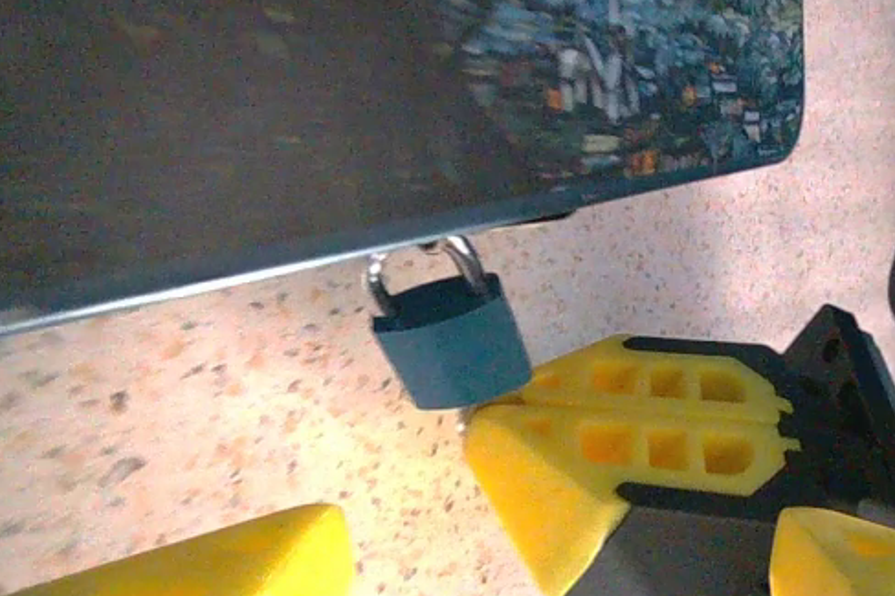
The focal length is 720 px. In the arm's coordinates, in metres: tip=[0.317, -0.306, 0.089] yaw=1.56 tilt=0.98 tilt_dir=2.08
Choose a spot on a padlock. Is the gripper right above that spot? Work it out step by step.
Padlock: pixel (450, 343)
Where the gripper would land: (253, 443)
Error right in the picture ≈ 0.015 m
Error up in the picture ≈ 0.021 m
Picture right, in the arm's axes = (cos(yaw), sin(yaw)) = (cos(1.56), sin(1.56)) = (0.011, 1.000)
Picture up, in the arm's axes = (-sin(yaw), cos(yaw)) = (-1.000, 0.011)
Move = error right × picture right + error up × picture up = 0.015 × (0.011, 1.000) + 0.021 × (-1.000, 0.011) = (-0.021, 0.015) m
Goal = tip + move = (0.317, -0.306) + (-0.021, 0.015) = (0.296, -0.291) m
Length of the move = √((-0.021)² + 0.015²) = 0.026 m
Lined up (within 0.02 m)? 0.026 ≥ 0.02, so no
